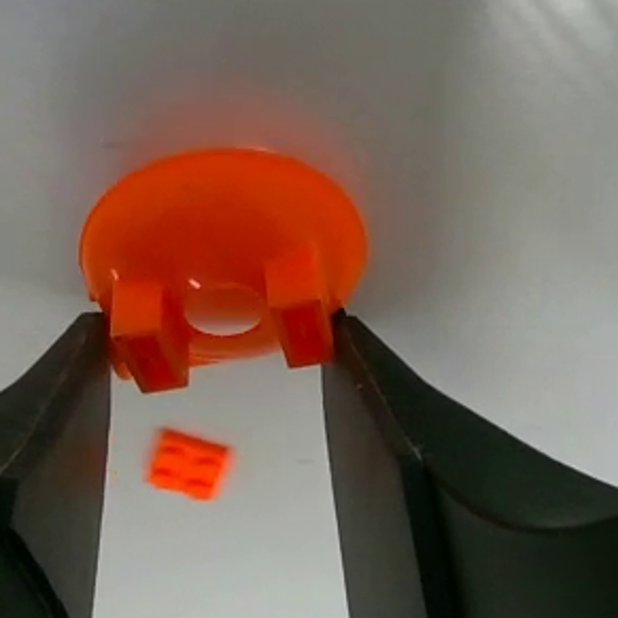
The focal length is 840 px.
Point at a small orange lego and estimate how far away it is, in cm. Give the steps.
Location: (187, 466)
Edges: (154, 455), (221, 475)
Apparent size = sqrt((221 - 154)**2 + (475 - 455)**2) = 70 px
Physical size ~ 1.5 cm
Distance = focal length * physical size / apparent size = 840 * 1.5 / 70 = 18.0 cm
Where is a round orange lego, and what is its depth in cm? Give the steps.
Location: (221, 253)
Edges: (87, 287), (365, 237)
Apparent size = sqrt((365 - 87)**2 + (287 - 237)**2) = 282 px
Physical size ~ 4.6 cm
Distance = focal length * physical size / apparent size = 840 * 4.6 / 282 = 13.7 cm
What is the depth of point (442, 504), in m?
0.071
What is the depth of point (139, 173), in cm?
13.3
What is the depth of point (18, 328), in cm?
16.4
